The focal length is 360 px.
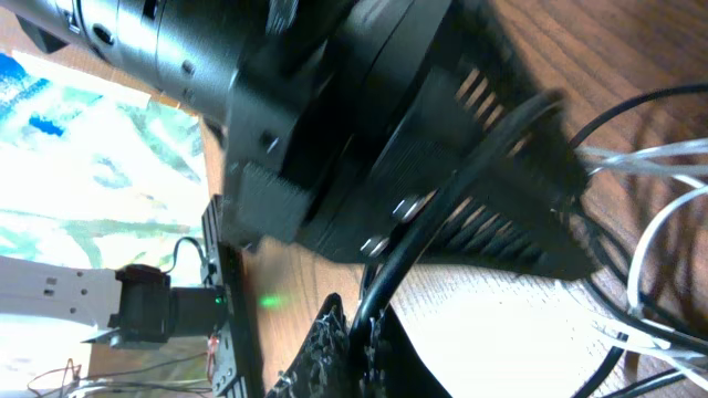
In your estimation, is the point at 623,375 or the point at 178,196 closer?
the point at 623,375

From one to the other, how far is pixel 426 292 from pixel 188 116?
82.3 cm

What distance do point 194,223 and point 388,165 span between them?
119.6 centimetres

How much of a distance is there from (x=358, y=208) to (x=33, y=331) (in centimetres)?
40.2

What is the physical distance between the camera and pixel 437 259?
0.111 meters

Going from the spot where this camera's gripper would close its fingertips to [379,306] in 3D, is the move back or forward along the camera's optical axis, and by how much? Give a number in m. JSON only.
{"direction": "back", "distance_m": 0.017}

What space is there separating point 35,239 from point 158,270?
86.2cm

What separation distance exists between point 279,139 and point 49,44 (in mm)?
102

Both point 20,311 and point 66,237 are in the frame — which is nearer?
point 20,311

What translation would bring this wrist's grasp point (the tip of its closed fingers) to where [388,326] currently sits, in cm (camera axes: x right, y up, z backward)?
(0.8, 0.9, 2.2)

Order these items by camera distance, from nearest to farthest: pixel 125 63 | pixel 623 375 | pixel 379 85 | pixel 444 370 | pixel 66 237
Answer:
pixel 379 85, pixel 125 63, pixel 623 375, pixel 444 370, pixel 66 237

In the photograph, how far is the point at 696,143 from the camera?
0.169 m

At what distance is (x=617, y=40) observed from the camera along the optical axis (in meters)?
0.203

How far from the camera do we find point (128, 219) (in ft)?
3.484

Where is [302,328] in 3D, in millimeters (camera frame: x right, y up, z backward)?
(-51, -139, -379)

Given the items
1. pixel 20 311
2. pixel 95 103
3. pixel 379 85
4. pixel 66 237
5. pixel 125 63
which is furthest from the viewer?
pixel 66 237

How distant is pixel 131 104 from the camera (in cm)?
82.3

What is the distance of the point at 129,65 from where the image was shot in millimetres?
101

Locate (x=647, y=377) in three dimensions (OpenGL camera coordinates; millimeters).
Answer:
(139, -85, -167)

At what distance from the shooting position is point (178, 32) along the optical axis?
0.090 metres

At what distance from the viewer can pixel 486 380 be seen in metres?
0.223

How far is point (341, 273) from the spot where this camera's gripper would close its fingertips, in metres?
0.257

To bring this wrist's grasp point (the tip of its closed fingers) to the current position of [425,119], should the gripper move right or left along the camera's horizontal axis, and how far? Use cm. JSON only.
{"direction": "right", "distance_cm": 1.7}

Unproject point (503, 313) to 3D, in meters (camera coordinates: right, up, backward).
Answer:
(0.096, -0.073, -0.223)

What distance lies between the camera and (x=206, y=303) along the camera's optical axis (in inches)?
17.93

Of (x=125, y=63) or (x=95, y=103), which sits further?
(x=95, y=103)
